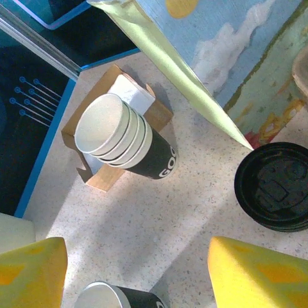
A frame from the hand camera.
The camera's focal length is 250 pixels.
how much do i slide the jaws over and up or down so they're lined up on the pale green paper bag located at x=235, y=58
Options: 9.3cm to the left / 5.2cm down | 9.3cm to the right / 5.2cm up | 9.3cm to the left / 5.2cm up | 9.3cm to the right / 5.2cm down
9.3cm to the right / 5.2cm up
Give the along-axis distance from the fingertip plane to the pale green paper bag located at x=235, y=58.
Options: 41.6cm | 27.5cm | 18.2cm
18.2cm
